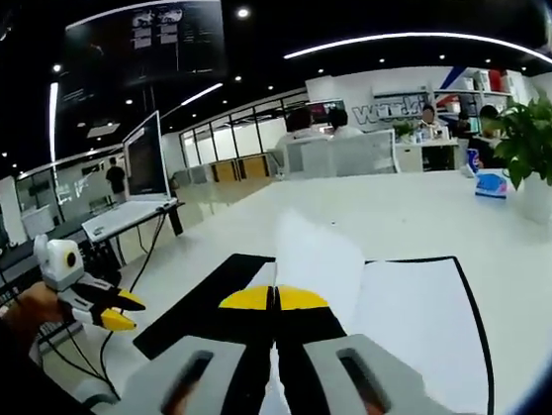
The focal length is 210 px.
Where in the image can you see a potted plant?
[539,150]

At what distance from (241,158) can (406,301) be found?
5.498 meters

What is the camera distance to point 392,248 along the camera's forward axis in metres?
0.372

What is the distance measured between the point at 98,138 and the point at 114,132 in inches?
21.43

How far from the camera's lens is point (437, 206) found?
0.481 meters

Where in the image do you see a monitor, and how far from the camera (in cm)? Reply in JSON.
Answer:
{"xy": [143, 164], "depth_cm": 53.3}

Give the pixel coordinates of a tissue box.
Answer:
[492, 184]

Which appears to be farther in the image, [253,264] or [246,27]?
[246,27]

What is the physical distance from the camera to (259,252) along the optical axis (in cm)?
47.9

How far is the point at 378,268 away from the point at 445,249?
15.8cm

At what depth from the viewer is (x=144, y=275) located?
0.433m

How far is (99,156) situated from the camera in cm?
401.0

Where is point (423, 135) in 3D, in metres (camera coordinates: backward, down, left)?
(-2.374, -1.029, -2.190)

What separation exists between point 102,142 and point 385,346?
21.002ft

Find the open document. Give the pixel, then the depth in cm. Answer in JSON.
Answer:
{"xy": [420, 313], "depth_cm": 20.2}

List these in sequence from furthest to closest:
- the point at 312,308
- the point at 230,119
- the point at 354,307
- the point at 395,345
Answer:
the point at 230,119 → the point at 354,307 → the point at 395,345 → the point at 312,308

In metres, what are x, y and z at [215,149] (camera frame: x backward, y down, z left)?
(-5.343, -1.575, 1.652)

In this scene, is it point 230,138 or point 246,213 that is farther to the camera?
point 230,138

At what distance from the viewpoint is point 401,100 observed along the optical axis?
144.85 inches

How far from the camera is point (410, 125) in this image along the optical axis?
2526mm

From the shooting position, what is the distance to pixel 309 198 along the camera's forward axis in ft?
2.679
